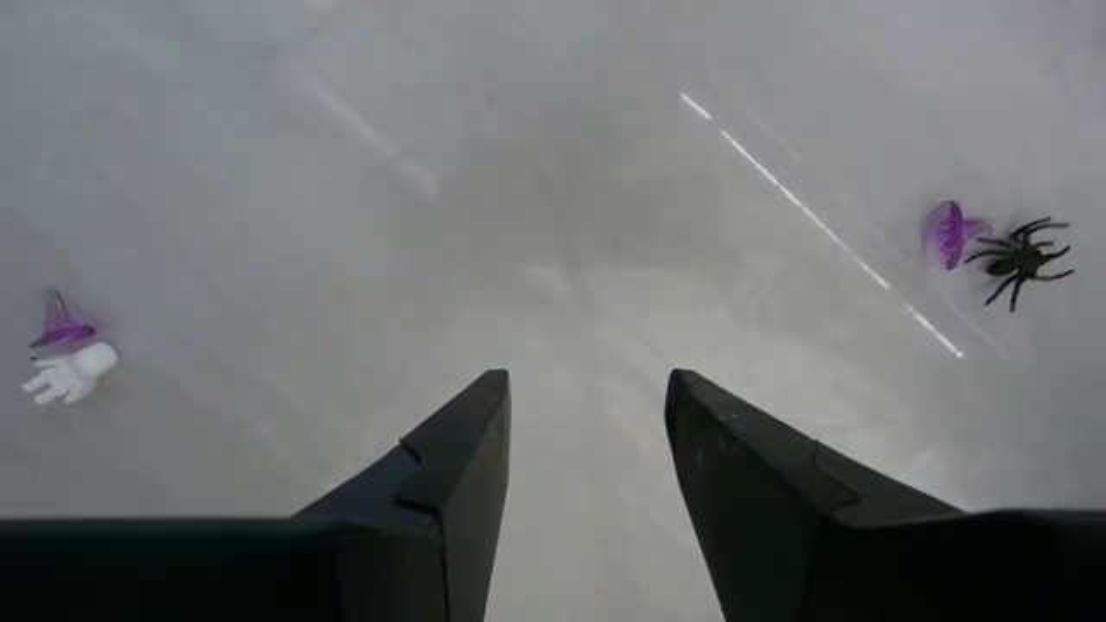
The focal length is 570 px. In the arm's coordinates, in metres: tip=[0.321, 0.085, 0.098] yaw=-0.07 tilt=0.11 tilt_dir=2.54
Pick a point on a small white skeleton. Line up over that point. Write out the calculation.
Small white skeleton: pixel (71, 372)
Where the gripper would land: (605, 277)
Error right in the image: about -0.199 m
Error up in the image: about -0.036 m
Image right, in the arm's axes = (cos(yaw), sin(yaw)) = (cos(-0.07), sin(-0.07)) = (0.998, -0.070)
Image up, in the arm's axes = (-sin(yaw), cos(yaw)) = (0.070, 0.998)
Move = error right * image right + error up * image up = -0.199 * (0.998, -0.070) + (-0.036) * (0.070, 0.998) = (-0.201, -0.022) m
Target = tip + move = (0.321, 0.085) + (-0.201, -0.022) = (0.120, 0.063) m
Length of the move = sqrt((-0.201)^2 + (-0.022)^2) = 0.202 m
Lined up to begin with (within 0.02 m)? 0.202 >= 0.02, so no
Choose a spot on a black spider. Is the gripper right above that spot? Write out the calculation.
Black spider: pixel (1020, 253)
Where the gripper would land: (605, 277)
Error right in the image: about 0.147 m
Error up in the image: about 0.010 m
Image right, in the arm's axes = (cos(yaw), sin(yaw)) = (cos(-0.07), sin(-0.07)) = (0.998, -0.070)
Image up, in the arm's axes = (-sin(yaw), cos(yaw)) = (0.070, 0.998)
Move = error right * image right + error up * image up = 0.147 * (0.998, -0.070) + 0.010 * (0.070, 0.998) = (0.147, 0.000) m
Target = tip + move = (0.321, 0.085) + (0.147, 0.000) = (0.468, 0.085) m
Length of the move = sqrt(0.147^2 + 0.000^2) = 0.147 m
Lined up (within 0.02 m)? 0.147 >= 0.02, so no
